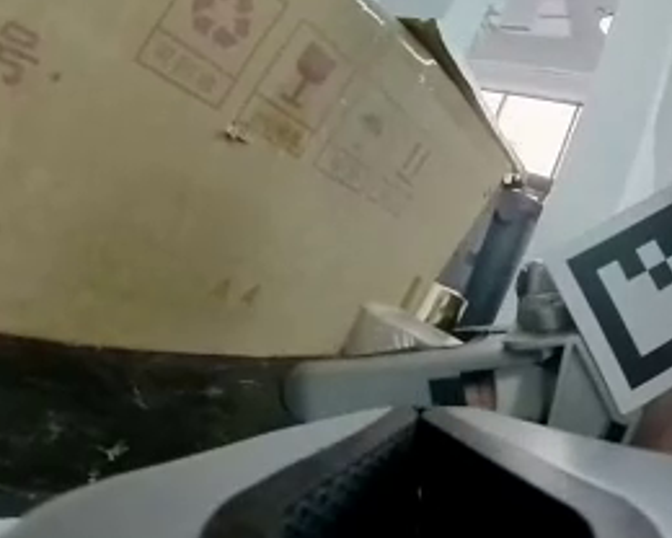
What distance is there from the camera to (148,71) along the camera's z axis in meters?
0.174

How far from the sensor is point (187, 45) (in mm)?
176

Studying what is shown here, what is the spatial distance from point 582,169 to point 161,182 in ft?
4.413

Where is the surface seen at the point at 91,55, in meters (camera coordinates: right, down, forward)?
(-0.118, -0.094, 0.157)

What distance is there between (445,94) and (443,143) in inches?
1.77

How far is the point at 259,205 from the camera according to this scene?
0.250m

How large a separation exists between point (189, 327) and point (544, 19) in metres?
3.959

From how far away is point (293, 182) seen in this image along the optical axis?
25.3cm

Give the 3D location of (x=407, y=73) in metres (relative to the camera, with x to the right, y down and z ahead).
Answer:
(0.047, -0.139, 0.252)

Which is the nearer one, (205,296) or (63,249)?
(63,249)

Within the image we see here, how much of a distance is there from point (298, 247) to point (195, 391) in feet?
0.392

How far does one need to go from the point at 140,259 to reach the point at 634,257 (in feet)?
0.807

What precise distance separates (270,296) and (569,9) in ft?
12.038

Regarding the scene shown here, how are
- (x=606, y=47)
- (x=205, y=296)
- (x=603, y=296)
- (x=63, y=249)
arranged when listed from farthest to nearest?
(x=606, y=47)
(x=205, y=296)
(x=63, y=249)
(x=603, y=296)

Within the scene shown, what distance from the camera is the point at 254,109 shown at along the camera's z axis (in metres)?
0.213

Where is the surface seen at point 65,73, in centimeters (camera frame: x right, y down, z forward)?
(-12.9, -8.5, 15.5)

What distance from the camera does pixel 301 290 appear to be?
313 millimetres

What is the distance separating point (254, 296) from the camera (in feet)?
0.945

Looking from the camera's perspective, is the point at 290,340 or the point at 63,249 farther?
the point at 290,340

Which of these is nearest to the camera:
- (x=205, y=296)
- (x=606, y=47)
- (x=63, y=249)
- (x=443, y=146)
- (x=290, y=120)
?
(x=63, y=249)

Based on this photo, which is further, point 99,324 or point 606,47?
point 606,47

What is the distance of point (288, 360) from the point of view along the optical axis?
34.1 centimetres

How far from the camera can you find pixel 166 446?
0.632ft
